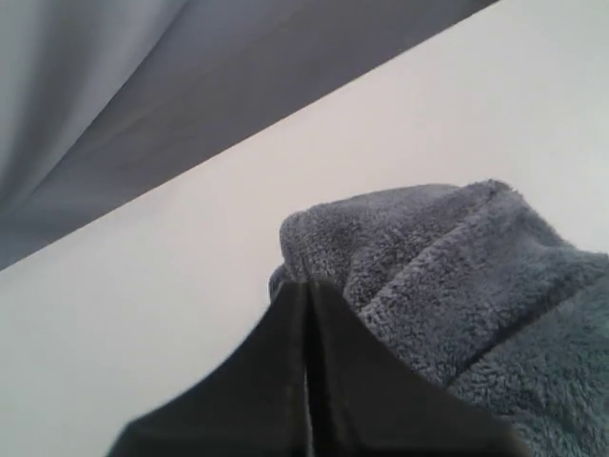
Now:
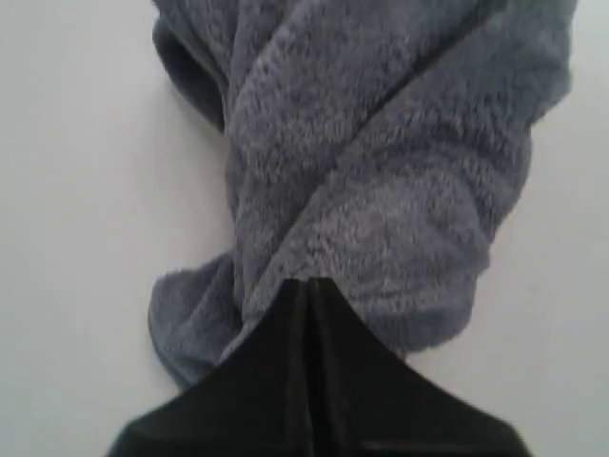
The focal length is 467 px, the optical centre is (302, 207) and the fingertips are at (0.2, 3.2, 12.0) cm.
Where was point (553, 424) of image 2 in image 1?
out of view
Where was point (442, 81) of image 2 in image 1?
[523, 351]
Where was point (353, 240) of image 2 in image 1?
out of view
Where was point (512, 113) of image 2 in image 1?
[590, 391]
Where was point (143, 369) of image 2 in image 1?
out of view
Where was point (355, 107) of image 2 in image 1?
[445, 362]
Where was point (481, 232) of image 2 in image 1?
out of view
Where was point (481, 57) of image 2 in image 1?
[556, 335]
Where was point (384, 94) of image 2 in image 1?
[471, 355]
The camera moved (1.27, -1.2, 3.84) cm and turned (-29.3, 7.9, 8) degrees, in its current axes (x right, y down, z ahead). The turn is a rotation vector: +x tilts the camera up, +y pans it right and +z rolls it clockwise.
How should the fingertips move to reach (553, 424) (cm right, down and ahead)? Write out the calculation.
Same point in image 1: out of view, so can't triangulate
Estimated depth ≈ 24.8 cm
Right of the camera ≈ 13.1 cm
Down from the camera ≈ 11.4 cm
From the fingertips = (right, down, depth) - fingertips = (13.1, 11.4, 24.8) - (0.2, 3.2, 12.0) = (12.9, 8.2, 12.8) cm
Between the fingers? no
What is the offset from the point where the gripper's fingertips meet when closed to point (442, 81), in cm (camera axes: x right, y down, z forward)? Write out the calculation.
Same point in image 1: (523, 351)
Lens distortion: small
Without the rotation = (523, 351) rotated by (29.3, -7.9, -8) degrees = (447, 80)
Parallax in x = 447 - 442 = 5 px, too small to triangulate
Estimated depth ≈ 16.1 cm
Right of the camera = (x - centre x) × depth / focal length = (442 - 302) × 16.1 / 467 = 4.8 cm
Down from the camera = (y - centre y) × depth / focal length = (81 - 207) × 16.1 / 467 = -4.3 cm
From the fingertips = (right, down, depth) - fingertips = (4.8, -4.3, 16.1) - (0.2, 3.2, 12.0) = (4.6, -7.5, 4.1) cm
Between the fingers? no
